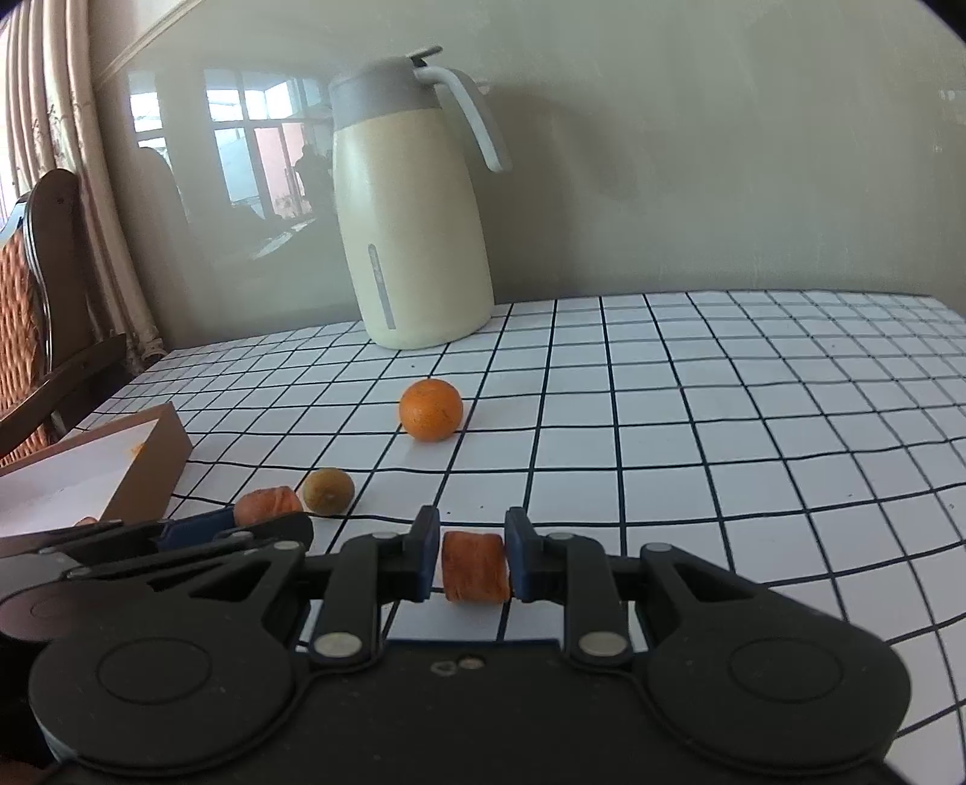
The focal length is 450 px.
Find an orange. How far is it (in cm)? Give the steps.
Location: (430, 404)
Edges: (398, 410), (462, 410)
Apparent size = 462 - 398 = 64 px
True size ≈ 3.9 cm
Depth = focal length · true size / apparent size = 450 · 3.9 / 64 = 27.4 cm
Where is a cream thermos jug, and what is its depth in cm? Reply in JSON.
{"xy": [407, 211], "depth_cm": 34.7}
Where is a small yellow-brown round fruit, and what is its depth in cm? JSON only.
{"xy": [326, 491], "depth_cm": 22.0}
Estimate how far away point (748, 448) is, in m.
0.213
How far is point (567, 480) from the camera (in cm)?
22.6
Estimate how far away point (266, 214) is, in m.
0.512
